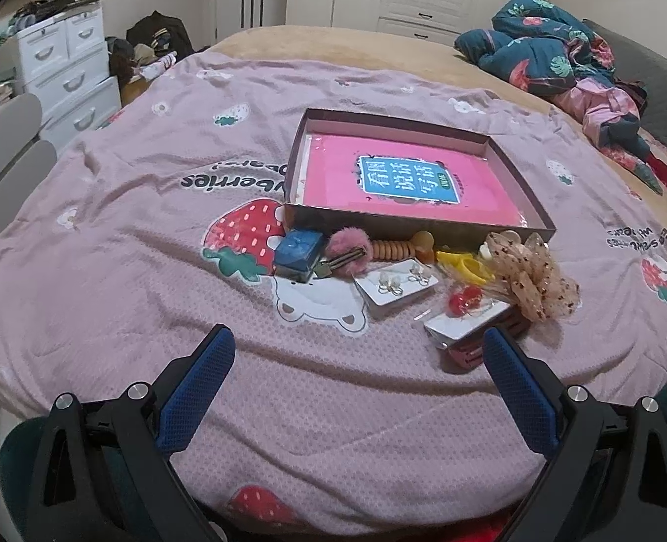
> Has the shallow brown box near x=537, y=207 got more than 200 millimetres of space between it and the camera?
yes
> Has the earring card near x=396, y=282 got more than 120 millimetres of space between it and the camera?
yes
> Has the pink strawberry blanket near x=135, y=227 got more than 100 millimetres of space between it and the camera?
yes
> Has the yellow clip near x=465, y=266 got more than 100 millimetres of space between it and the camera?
yes
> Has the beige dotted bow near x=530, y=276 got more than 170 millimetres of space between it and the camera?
yes
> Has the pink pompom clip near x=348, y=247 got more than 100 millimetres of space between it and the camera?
yes
